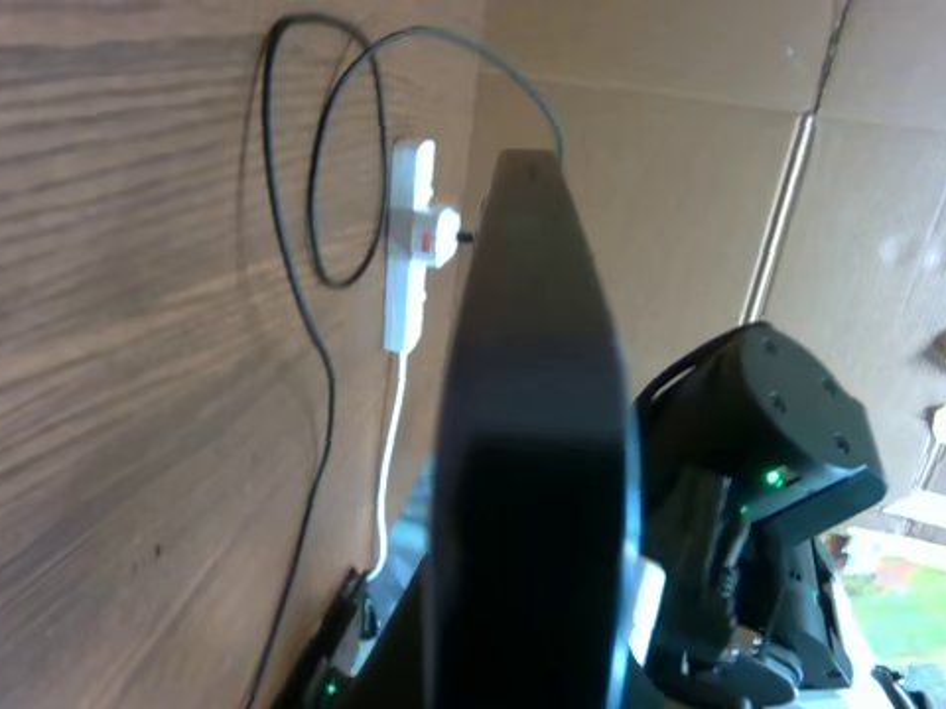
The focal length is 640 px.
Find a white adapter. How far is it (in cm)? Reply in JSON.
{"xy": [424, 225], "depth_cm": 57.7}
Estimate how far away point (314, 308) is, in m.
0.46
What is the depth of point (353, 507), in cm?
64.8
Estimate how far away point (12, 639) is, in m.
0.23
